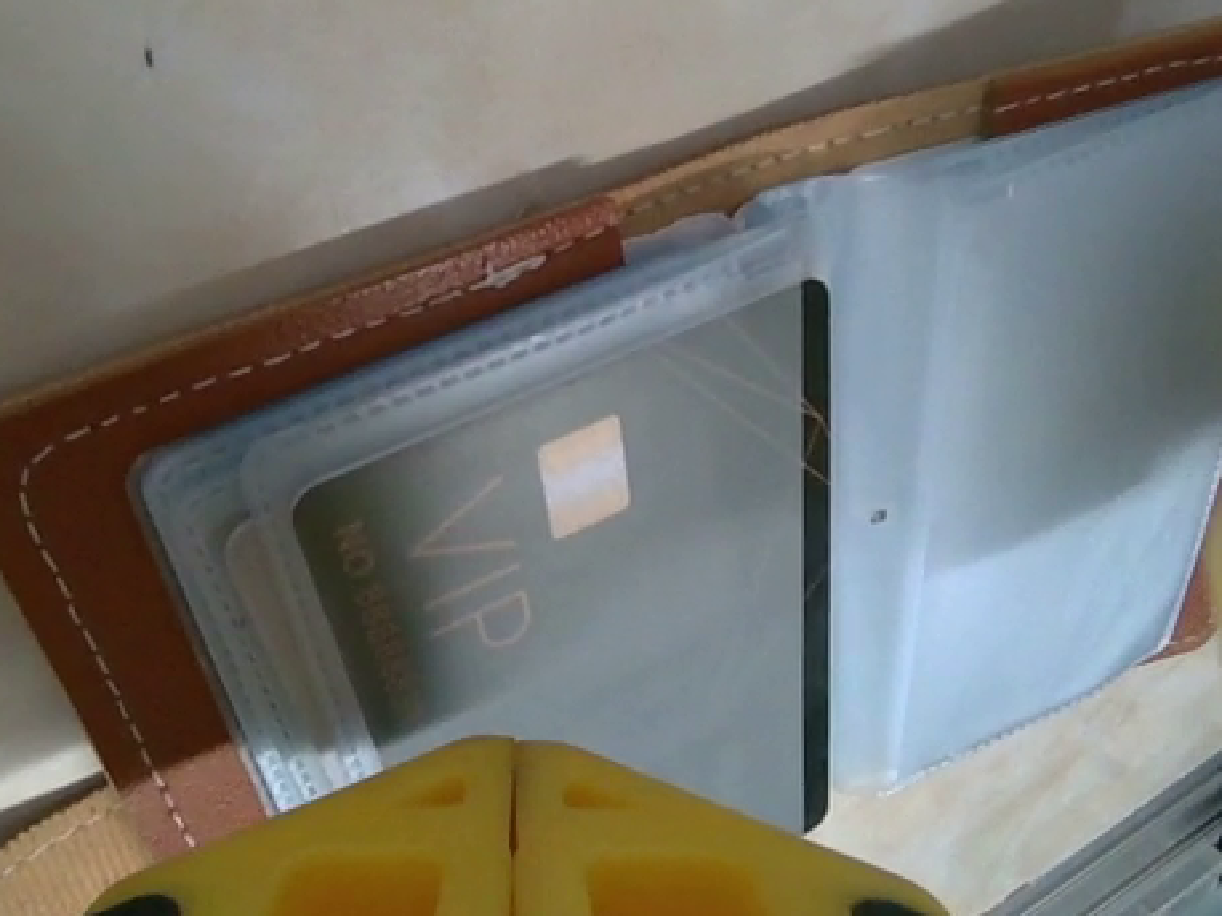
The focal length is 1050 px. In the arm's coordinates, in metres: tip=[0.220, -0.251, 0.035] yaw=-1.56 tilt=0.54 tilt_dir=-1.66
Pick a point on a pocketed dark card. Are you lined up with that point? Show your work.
Pocketed dark card: at (605, 563)
Where the gripper would land: (455, 710)
Offset right in the image ≈ 0.016 m
Offset up in the image ≈ 0.012 m
Image right, in the arm's axes = (cos(yaw), sin(yaw)) = (cos(-1.56), sin(-1.56)) = (0.011, -1.000)
Image up, in the arm's axes = (-sin(yaw), cos(yaw)) = (1.000, 0.011)
Move = offset right × image right + offset up × image up = 0.016 × (0.011, -1.000) + 0.012 × (1.000, 0.011) = (0.012, -0.016) m
Goal = tip + move = (0.220, -0.251) + (0.012, -0.016) = (0.232, -0.267) m
Distance to move = √(0.012² + (-0.016)²) = 0.02000 m
Lined up (within 0.02 m)? 0.02000 ≥ 0.02, so no
